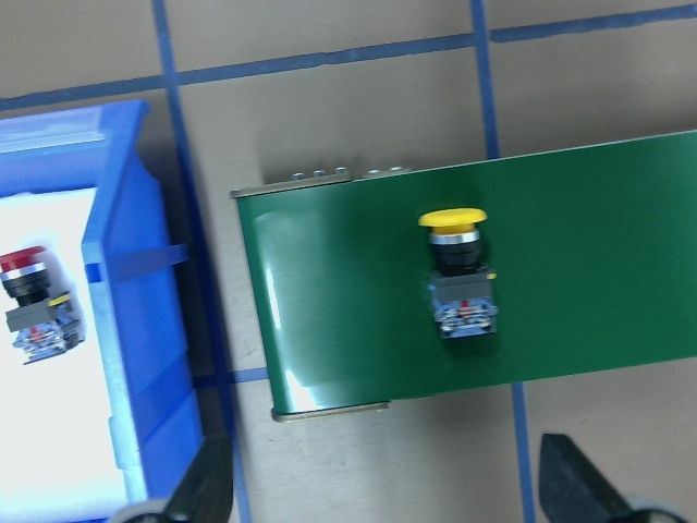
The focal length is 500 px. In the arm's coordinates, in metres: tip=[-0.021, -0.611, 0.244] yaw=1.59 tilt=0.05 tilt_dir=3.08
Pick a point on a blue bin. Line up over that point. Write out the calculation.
Blue bin: pixel (78, 147)
Spot straight below the gripper: (371, 332)
Gap right in the image ~ -0.188 m
Gap up in the image ~ 0.128 m
Image right, in the arm's axes = (cos(yaw), sin(yaw)) = (cos(1.59), sin(1.59)) = (-0.019, 1.000)
Image up, in the arm's axes = (-sin(yaw), cos(yaw)) = (-1.000, -0.019)
Move = gap right * image right + gap up * image up = -0.188 * (-0.019, 1.000) + 0.128 * (-1.000, -0.019) = (-0.124, -0.190) m
New position = tip + move = (-0.021, -0.611) + (-0.124, -0.190) = (-0.145, -0.801) m
Distance to move = sqrt((-0.124)**2 + (-0.190)**2) = 0.227 m
Lined up before the move (within 0.02 m)? 0.227 >= 0.02, so no
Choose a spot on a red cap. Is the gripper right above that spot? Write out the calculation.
Red cap: pixel (20, 258)
Spot straight below the gripper: (371, 332)
Gap right in the image ~ -0.238 m
Gap up in the image ~ 0.056 m
Image right, in the arm's axes = (cos(yaw), sin(yaw)) = (cos(1.59), sin(1.59)) = (-0.019, 1.000)
Image up, in the arm's axes = (-sin(yaw), cos(yaw)) = (-1.000, -0.019)
Move = gap right * image right + gap up * image up = -0.238 * (-0.019, 1.000) + 0.056 * (-1.000, -0.019) = (-0.051, -0.239) m
New position = tip + move = (-0.021, -0.611) + (-0.051, -0.239) = (-0.072, -0.850) m
Distance to move = sqrt((-0.051)**2 + (-0.239)**2) = 0.244 m
Lined up (within 0.02 m)? 0.244 >= 0.02, so no
